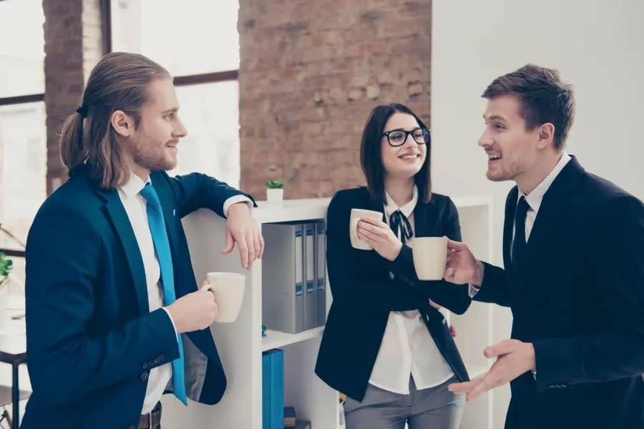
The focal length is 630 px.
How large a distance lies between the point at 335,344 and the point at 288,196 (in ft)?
7.34

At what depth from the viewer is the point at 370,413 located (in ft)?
5.34

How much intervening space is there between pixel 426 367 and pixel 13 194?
4.95 metres

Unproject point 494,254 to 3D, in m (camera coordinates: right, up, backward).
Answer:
(0.75, -0.18, -2.75)

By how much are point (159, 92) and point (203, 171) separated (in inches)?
126

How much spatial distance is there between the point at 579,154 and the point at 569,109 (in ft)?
4.18

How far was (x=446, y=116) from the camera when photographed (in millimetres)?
2885

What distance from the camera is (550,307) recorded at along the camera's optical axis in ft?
4.16

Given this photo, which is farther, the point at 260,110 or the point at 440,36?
the point at 260,110

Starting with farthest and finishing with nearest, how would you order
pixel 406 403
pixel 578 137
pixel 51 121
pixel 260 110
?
pixel 51 121, pixel 260 110, pixel 578 137, pixel 406 403

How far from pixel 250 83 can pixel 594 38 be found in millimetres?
2125

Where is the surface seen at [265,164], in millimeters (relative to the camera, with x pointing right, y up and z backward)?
(-353, 312, -3963)

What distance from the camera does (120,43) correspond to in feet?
16.1

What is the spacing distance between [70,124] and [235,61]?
311 centimetres

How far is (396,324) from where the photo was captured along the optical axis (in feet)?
5.43

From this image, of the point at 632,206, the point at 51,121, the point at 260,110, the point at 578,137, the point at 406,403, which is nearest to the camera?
the point at 632,206

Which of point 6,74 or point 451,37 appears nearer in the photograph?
point 451,37

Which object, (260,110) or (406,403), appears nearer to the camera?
(406,403)

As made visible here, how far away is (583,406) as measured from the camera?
124cm

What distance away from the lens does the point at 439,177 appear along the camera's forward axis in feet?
9.54

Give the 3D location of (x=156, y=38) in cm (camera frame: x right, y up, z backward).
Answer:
(-124, 131, -471)

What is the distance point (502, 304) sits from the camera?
5.14ft

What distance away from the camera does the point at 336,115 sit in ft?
12.0
